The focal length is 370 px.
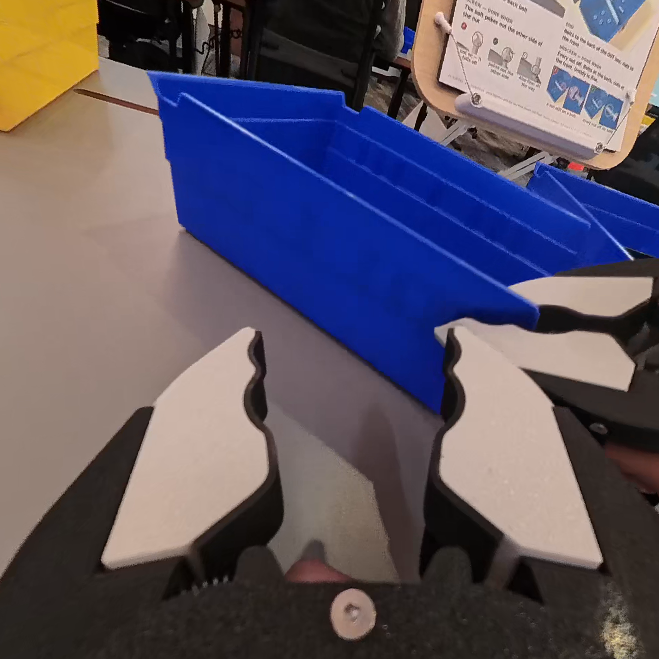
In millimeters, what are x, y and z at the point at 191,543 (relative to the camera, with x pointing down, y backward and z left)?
(36, -60, 22)

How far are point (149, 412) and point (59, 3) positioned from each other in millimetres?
526

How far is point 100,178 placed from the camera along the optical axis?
35.6 cm

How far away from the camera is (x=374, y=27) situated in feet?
5.107

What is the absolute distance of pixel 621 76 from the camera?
475 millimetres

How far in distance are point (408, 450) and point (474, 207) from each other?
25.0 centimetres

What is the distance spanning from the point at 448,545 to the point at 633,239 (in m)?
0.586

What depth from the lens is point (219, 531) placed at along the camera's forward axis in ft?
0.204

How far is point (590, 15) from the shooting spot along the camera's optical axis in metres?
0.449

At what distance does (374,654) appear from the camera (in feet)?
0.138

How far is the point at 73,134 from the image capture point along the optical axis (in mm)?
404

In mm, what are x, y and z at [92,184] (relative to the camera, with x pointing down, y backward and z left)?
(-119, -344, 197)

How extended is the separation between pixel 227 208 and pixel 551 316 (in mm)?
215

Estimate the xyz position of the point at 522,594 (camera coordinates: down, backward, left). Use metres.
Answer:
(0.044, -0.056, -0.032)

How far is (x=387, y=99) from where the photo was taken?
4.939 m

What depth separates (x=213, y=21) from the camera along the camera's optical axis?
112.50 inches

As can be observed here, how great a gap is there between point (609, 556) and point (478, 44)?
1.750 feet
